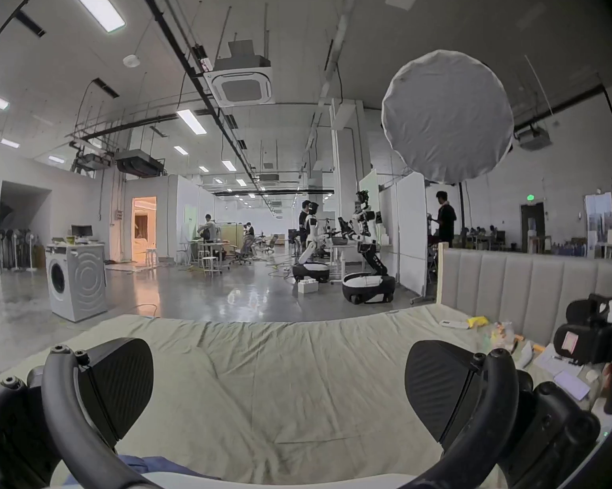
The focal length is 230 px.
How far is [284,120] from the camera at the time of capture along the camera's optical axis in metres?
6.78

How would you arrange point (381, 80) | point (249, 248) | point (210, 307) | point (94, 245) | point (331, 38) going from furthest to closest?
point (249, 248)
point (381, 80)
point (331, 38)
point (210, 307)
point (94, 245)

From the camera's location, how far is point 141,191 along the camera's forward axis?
19.598 feet

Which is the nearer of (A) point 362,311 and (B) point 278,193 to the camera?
(A) point 362,311

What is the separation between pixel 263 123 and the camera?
6.90 metres

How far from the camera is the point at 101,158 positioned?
4.68 meters

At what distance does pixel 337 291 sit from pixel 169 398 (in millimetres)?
3315

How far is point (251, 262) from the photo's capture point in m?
6.63

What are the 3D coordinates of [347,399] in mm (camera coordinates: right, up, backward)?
(127, -437, -540)

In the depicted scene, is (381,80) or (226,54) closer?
(226,54)

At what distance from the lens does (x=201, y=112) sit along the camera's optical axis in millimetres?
3959

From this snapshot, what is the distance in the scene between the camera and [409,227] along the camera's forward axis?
3.23 m

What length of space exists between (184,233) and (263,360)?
269.48 inches

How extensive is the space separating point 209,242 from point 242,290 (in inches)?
101.80

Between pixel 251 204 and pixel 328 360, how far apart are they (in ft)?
23.27

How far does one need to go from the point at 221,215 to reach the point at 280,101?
4.25 meters

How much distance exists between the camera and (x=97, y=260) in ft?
5.90

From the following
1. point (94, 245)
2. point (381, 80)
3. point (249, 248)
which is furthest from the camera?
point (249, 248)

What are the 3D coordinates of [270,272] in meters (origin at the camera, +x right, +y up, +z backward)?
(-0.841, -0.697, -5.396)

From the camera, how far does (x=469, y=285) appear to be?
39.35 inches

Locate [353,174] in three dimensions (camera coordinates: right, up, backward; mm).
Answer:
(1366, 1958, -6106)

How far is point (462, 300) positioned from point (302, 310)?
2044 mm

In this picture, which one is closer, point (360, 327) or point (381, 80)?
point (360, 327)
